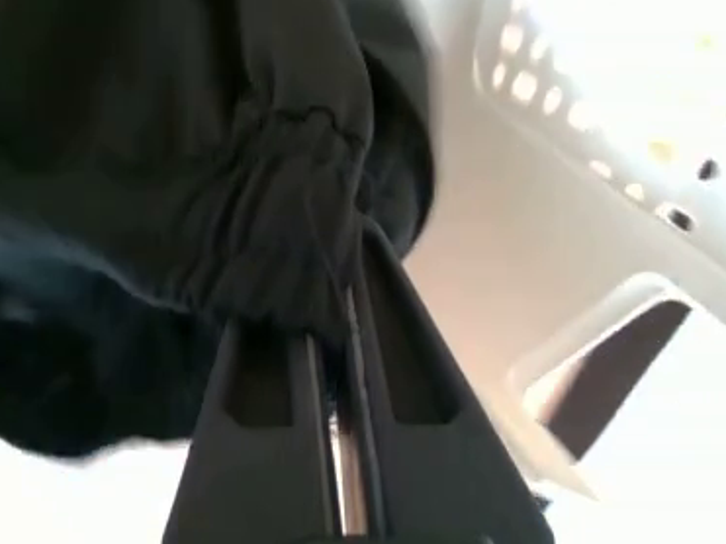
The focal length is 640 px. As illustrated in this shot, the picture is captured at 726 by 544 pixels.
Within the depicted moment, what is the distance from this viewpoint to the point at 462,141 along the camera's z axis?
57.7cm

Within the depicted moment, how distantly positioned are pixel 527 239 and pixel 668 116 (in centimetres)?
11.8

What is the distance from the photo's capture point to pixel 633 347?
0.418 metres

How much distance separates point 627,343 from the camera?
1.381ft

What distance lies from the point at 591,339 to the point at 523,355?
0.137 ft

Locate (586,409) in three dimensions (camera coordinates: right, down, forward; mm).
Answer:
(131, 82, 407)

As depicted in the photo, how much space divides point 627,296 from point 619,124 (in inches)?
4.85

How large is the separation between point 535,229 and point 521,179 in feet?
0.167

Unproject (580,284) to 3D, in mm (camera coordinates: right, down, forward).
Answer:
(142, 8, 449)

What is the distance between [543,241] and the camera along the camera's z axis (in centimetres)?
48.0

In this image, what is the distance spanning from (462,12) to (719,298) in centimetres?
32.1

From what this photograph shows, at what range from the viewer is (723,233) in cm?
40.1

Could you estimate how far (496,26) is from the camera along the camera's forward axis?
55.8 cm

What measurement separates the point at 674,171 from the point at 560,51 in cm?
13.8

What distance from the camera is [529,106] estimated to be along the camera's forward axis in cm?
53.6

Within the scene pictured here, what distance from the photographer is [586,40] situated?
0.485m

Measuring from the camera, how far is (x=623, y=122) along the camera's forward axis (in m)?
0.464

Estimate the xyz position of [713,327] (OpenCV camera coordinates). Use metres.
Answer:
(0.198, 0.031, 0.398)
